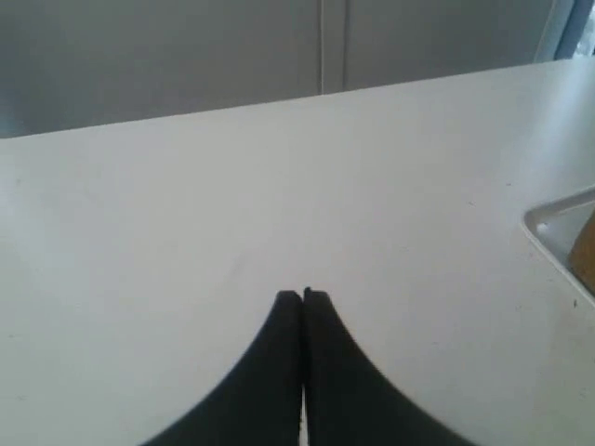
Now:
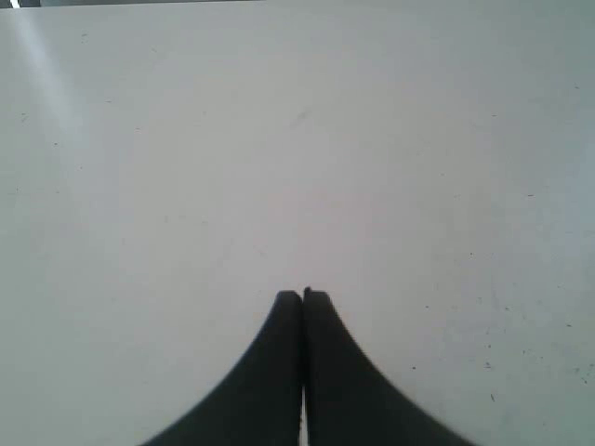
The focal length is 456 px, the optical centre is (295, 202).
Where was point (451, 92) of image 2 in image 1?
[368, 222]
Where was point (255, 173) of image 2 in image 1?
[203, 350]
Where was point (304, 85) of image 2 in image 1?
[240, 227]
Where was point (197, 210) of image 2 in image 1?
[155, 406]
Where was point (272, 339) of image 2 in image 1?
on the gripper
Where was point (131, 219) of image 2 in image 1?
[96, 427]
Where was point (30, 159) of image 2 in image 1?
out of view
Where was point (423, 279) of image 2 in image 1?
out of view
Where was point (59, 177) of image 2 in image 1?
[24, 381]
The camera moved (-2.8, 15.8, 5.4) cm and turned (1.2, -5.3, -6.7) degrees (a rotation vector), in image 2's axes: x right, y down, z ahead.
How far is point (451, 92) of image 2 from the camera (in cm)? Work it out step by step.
In image 1: (368, 222)
Lens distortion: small
Corrected for the turn = (368, 222) rotated by (-1.2, 5.3, 6.7) degrees = (409, 243)
Disparity in y = 243 - 92 = 151 px
Pixels from centre = 243 - 202 = 41 px
Depth = (focal length · move down - pixels from centre · move ahead) / disparity = (456 · 15.8 - 41 · 5.4) / 151 = (7204.8 - 221.4) / 151 = 6983.4 / 151 = 46.2 cm
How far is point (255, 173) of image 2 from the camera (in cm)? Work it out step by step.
In image 1: (203, 350)
Lens distortion: small
Corrected for the turn = (203, 350) rotated by (-1.2, 5.3, 6.7) degrees = (229, 349)
Disparity in y = 349 - 173 = 176 px
Pixels from centre = 349 - 202 = 147 px
Depth = (focal length · move down - pixels from centre · move ahead) / disparity = (456 · 15.8 - 147 · 5.4) / 176 = (7204.8 - 793.8) / 176 = 6411 / 176 = 36.4 cm
